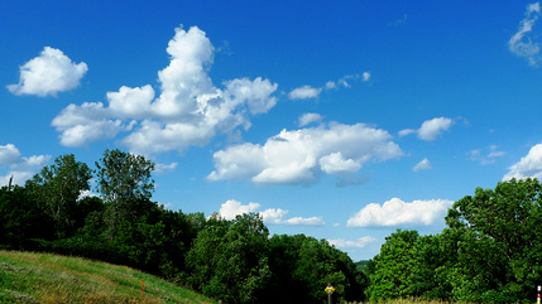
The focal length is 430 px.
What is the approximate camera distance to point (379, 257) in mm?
72870

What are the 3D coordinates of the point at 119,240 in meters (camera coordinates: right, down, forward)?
(-21.17, 12.44, 63.20)

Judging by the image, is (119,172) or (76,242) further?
(119,172)

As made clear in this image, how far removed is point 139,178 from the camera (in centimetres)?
7158

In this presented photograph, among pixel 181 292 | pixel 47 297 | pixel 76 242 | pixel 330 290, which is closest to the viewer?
pixel 330 290

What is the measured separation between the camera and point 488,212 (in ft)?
139

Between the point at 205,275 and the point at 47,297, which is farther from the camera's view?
the point at 205,275

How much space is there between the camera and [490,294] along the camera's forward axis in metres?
38.4

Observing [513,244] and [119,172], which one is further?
[119,172]

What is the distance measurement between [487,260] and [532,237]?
4.67 meters

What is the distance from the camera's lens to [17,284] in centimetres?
2421

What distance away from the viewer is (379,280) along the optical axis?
226 feet

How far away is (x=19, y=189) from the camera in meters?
74.4

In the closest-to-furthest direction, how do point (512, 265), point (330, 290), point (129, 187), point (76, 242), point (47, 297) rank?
point (330, 290)
point (47, 297)
point (512, 265)
point (76, 242)
point (129, 187)

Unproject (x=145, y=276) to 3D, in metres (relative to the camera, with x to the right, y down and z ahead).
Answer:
(-13.06, 13.18, 47.18)

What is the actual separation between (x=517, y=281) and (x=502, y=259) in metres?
2.34

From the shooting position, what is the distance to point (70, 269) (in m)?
36.2

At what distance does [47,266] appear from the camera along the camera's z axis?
3354 centimetres

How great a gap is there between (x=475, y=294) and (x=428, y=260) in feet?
46.5

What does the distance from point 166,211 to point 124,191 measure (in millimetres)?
11838

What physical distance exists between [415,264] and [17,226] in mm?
55405

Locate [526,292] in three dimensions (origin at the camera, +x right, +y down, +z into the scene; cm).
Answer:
(2263, 1245, 3705)

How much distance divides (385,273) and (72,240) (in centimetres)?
4472
